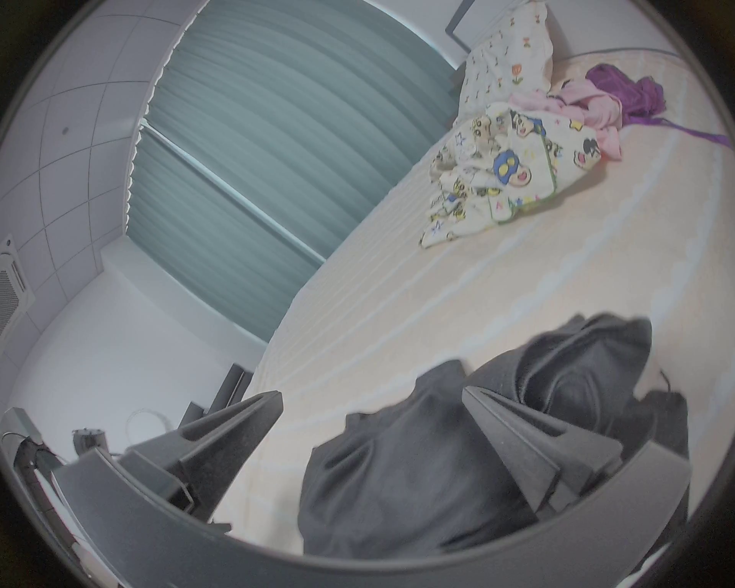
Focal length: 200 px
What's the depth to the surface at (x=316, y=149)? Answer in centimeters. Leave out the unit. 120.4
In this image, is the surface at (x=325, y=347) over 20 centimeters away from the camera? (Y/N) Y
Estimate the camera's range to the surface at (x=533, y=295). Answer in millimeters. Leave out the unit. 138
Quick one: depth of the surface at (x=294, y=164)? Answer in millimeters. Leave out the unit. 1260
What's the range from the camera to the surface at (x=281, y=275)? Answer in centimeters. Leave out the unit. 183.5
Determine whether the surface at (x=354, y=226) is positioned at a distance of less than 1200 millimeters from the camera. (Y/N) N
